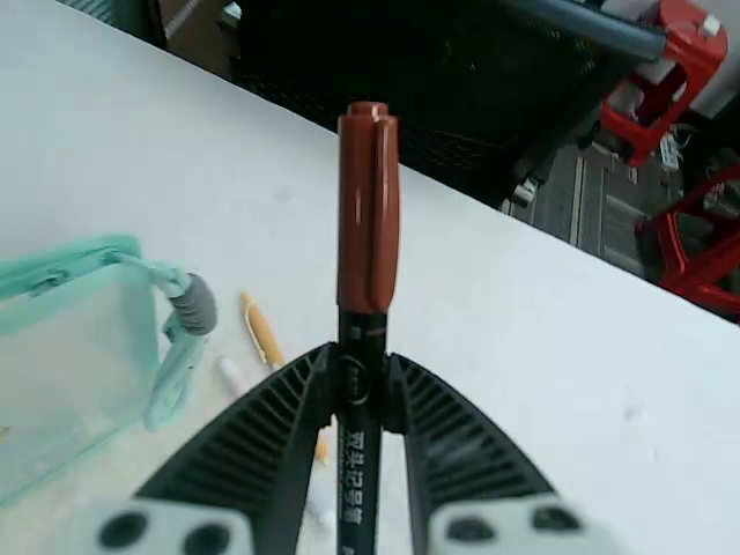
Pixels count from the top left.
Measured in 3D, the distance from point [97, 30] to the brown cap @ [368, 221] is 20.9 in.
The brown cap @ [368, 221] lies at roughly 4.7 in from the camera.
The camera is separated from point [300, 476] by 4.1 in.
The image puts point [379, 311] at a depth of 4.9 in.
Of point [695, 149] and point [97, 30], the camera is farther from point [695, 149].
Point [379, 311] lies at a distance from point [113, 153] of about 16.3 in.
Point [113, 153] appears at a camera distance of 17.7 in.
